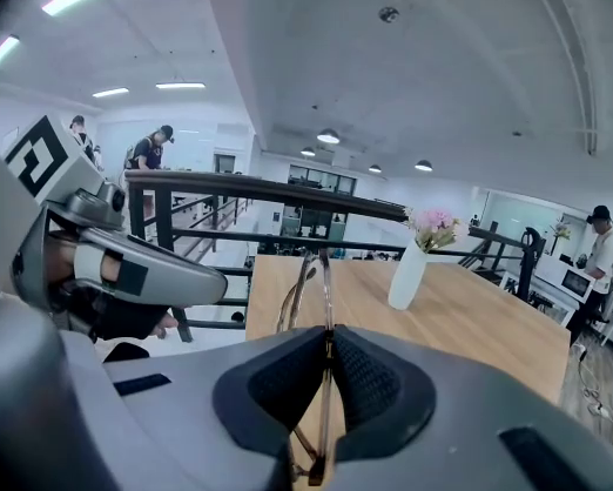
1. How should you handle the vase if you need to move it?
Grip its body gently and keep it upright so that it doesn't tip or spill the flowers.
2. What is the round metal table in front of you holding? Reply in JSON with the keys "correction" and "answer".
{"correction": "The table is not round metal; it has a flat wooden top with straight edges.", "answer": "A vase with flowers stands on it."}
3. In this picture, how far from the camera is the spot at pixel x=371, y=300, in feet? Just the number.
1.5
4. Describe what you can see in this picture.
A gripper with dark jaws holds a thin, shiny wire-like object over a wooden table with a white vase of flowers, with a second gripper device to the left, dark railings behind, and people in a bright indoor space.
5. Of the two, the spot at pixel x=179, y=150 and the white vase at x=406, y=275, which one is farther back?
spot at pixel x=179, y=150
